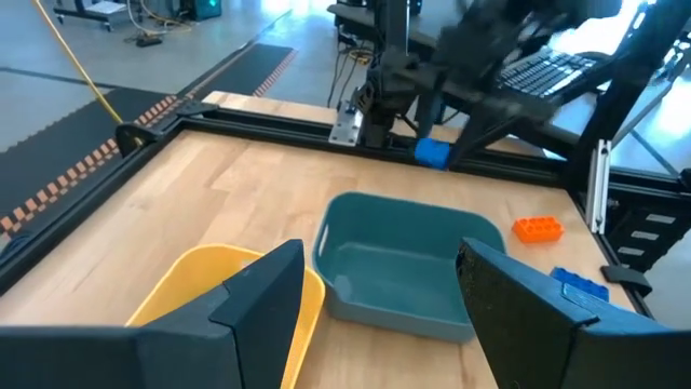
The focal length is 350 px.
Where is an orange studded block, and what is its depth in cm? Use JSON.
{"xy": [536, 230], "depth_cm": 51.3}
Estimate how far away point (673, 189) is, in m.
0.649
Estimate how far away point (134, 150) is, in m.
0.569
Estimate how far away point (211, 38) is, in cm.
373.0
